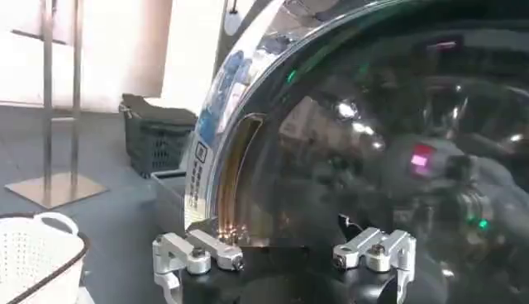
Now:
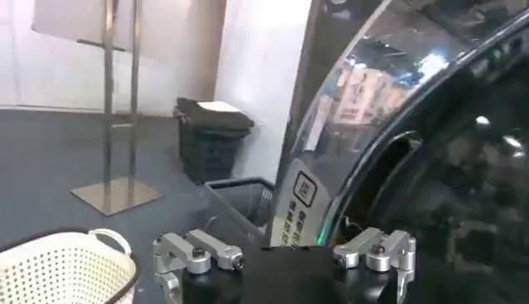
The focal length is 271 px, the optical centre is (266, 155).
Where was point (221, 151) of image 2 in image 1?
[168, 145]
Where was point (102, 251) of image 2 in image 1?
[47, 234]
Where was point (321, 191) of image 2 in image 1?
[209, 152]
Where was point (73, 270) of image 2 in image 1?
[16, 254]
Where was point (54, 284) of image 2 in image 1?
out of view
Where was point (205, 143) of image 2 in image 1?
[152, 137]
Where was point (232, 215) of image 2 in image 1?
[176, 201]
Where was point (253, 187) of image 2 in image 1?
hidden
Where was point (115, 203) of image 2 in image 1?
[56, 197]
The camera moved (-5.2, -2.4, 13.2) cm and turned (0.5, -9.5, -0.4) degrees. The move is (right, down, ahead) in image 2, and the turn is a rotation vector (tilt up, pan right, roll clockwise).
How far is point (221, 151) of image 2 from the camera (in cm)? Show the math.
Match in image 1: (168, 145)
Lens distortion: small
With the camera's turn undone = (168, 145) rotated by (-0.5, 9.5, 0.4) degrees = (216, 147)
Disparity in x = 216 - 221 = -5 px, too small to triangulate
Estimated depth ≈ 160.8 cm
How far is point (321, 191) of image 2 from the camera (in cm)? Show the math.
Match in image 1: (209, 152)
Lens distortion: small
With the camera's turn undone = (209, 152) rotated by (-0.5, 9.5, 0.4) degrees = (255, 154)
Disparity in x = 255 - 321 = -66 px
Pixels from centre = 255 - 266 = -11 px
Depth = (focal length · move right - pixels from centre · move ahead) / disparity = (271 · (-5.2) - (-11) · 13.2) / (-66) = (-1409.2 - (-145.2)) / (-66) = -1264 / (-66) = 19.2 cm
